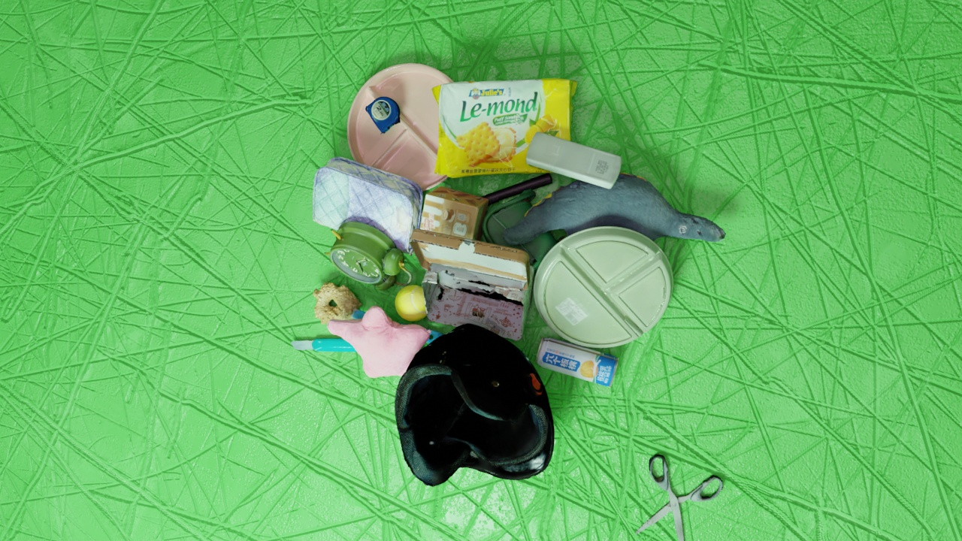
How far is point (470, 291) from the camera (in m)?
1.060
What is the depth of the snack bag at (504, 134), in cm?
116.6
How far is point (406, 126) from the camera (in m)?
1.220
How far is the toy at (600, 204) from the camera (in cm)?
113.1
